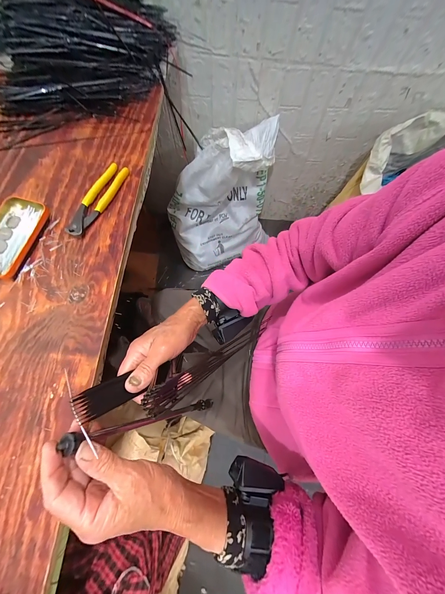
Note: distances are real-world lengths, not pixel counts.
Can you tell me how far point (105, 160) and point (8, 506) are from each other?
577 mm

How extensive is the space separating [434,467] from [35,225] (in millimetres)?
579

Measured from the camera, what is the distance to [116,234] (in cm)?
39.6

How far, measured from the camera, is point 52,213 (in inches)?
15.94

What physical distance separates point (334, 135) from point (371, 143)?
188 mm

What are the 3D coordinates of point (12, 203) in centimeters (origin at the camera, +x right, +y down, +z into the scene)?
(-38.4, -17.0, 39.8)

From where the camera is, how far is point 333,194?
1.156 m

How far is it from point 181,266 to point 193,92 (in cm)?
71.5

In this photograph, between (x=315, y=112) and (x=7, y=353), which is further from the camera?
(x=315, y=112)

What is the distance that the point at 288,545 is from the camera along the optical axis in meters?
0.228

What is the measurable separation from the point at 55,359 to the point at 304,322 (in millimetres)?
362

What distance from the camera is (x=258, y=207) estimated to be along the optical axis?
1.013 m

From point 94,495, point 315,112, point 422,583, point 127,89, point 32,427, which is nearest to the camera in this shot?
point 422,583

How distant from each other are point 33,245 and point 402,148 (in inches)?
44.65

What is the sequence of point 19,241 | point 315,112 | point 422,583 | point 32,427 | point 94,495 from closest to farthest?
point 422,583, point 94,495, point 32,427, point 19,241, point 315,112

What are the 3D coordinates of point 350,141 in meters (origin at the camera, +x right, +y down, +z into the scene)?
(0.506, -0.616, 0.865)

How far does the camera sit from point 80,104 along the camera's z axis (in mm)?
465

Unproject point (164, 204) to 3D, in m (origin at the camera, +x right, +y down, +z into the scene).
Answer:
(-0.354, -0.561, 1.321)

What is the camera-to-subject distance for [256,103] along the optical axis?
29.56 inches

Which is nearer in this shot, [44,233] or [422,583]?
[422,583]

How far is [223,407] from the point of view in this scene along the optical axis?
1.572ft

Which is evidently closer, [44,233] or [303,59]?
[44,233]

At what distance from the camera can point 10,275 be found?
36.3 centimetres
